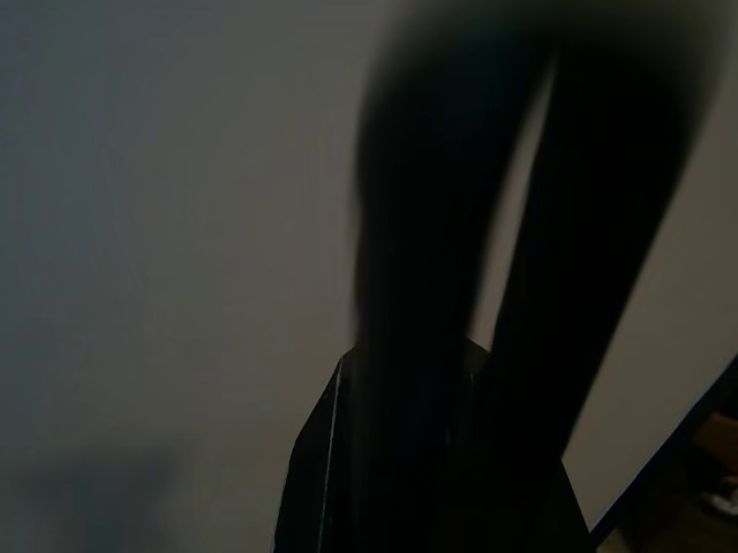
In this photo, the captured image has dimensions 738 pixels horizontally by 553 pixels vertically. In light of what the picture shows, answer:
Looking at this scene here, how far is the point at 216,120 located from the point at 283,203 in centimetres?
7.2

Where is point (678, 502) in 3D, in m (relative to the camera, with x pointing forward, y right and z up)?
(0.856, 0.581, -0.429)

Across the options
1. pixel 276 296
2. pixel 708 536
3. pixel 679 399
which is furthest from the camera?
pixel 708 536

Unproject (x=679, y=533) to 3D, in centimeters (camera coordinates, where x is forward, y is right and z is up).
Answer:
(84.1, 57.2, -47.7)

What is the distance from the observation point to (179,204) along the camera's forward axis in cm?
33.1

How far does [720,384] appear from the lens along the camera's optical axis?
536 millimetres

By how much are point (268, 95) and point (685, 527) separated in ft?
3.34

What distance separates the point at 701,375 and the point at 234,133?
547 millimetres

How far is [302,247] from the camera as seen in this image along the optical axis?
0.36 m

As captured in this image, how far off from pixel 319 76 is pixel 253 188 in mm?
90

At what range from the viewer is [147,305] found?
0.37 metres

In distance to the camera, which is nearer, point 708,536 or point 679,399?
point 679,399

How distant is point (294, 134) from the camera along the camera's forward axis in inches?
12.49

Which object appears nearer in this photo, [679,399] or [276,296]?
[276,296]

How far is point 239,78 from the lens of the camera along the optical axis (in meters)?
0.29

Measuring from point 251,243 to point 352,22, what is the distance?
168mm

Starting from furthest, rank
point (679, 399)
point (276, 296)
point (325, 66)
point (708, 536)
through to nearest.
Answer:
1. point (708, 536)
2. point (679, 399)
3. point (276, 296)
4. point (325, 66)

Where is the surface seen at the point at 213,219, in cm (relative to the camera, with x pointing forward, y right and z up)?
(34.1, -11.0, 3.8)

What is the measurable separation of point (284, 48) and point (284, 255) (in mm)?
147

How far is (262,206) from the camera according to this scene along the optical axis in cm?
34.1

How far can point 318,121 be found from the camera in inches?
12.41

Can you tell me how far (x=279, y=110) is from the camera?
307 millimetres
